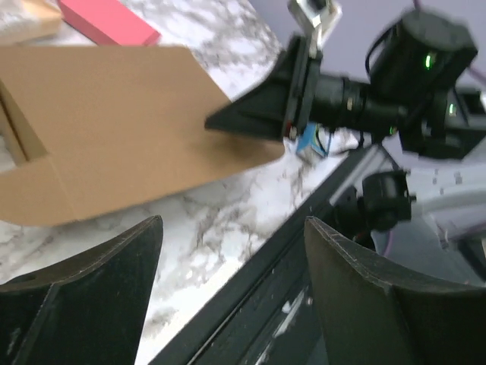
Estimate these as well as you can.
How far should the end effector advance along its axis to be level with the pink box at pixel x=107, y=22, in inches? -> 15.5 in
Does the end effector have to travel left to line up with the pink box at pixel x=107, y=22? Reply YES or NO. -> YES
